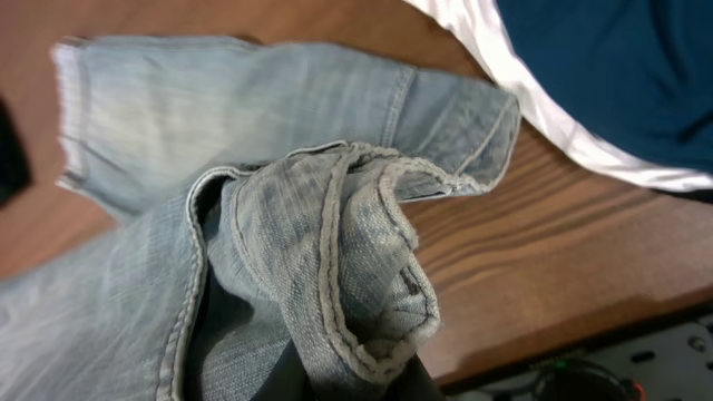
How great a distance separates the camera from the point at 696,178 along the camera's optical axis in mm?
256

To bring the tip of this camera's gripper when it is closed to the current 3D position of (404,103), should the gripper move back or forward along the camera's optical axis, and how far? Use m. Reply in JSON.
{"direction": "forward", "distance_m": 0.220}

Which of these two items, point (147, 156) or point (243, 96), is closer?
point (243, 96)

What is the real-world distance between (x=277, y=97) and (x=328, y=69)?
0.195 feet

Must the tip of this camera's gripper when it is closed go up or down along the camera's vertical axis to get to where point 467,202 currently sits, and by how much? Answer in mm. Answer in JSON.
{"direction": "up", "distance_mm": 32}

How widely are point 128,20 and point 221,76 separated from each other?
0.491 feet

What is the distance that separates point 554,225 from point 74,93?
1.813 feet

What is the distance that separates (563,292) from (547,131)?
0.445ft

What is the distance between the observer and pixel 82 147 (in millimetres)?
453

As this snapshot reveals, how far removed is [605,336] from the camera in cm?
28.6

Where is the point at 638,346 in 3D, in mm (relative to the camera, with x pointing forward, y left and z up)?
(269, -215, -111)

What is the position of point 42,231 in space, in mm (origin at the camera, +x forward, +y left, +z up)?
(516, 447, -46)

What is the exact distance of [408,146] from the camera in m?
0.313

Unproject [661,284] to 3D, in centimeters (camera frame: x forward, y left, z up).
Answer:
(28.0, -24.1, -6.7)

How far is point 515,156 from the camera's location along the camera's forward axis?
0.301 metres

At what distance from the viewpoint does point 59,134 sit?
478mm

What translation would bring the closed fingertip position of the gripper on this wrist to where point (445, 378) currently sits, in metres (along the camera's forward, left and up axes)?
(0.252, -0.089, -0.138)

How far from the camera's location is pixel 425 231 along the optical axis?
0.334 m

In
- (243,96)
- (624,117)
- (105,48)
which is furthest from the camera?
(105,48)

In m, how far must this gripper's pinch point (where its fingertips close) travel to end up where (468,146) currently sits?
0.231

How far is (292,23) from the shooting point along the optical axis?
0.350m

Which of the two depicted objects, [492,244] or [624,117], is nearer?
[624,117]

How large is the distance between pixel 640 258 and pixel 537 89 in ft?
0.512

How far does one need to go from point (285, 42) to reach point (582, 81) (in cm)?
26.2

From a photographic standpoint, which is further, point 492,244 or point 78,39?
point 78,39

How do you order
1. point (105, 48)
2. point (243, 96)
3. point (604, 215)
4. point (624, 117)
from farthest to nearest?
point (105, 48) > point (243, 96) > point (604, 215) > point (624, 117)

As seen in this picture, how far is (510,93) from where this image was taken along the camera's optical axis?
285 millimetres
